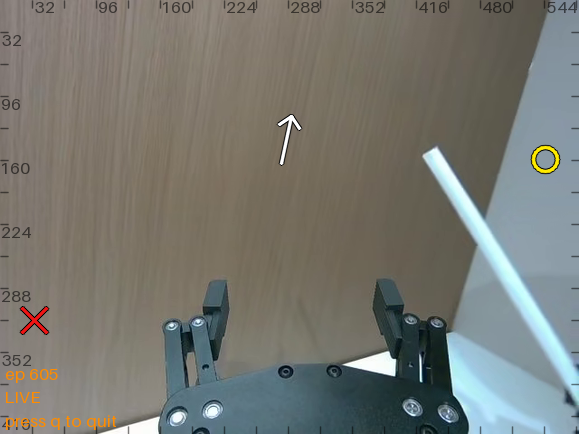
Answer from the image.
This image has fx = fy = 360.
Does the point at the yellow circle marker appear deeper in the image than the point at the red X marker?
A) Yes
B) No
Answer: A
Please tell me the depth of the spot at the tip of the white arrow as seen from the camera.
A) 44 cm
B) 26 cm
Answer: A
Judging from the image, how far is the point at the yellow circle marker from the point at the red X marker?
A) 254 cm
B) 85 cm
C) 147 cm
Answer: B
